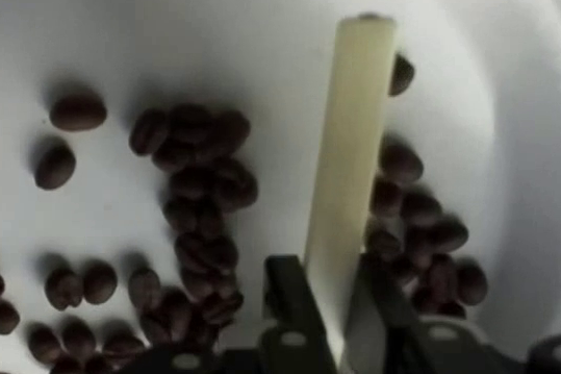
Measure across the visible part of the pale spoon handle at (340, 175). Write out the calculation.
True span: about 1.1 cm
Edge pixels: (317, 172), (373, 180)
Span in the image = sqrt((373 - 317)^2 + (180 - 172)^2) = 57 px
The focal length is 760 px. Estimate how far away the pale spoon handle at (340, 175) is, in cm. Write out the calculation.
Depth = focal length * true span / span in the image = 760 * 1.1 / 57 = 14.7 cm
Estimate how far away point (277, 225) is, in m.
0.186
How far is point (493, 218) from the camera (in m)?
0.188
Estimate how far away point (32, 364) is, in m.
0.195
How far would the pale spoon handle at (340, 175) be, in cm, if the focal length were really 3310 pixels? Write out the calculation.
Depth = focal length * true span / span in the image = 3310 * 1.1 / 57 = 63.9 cm
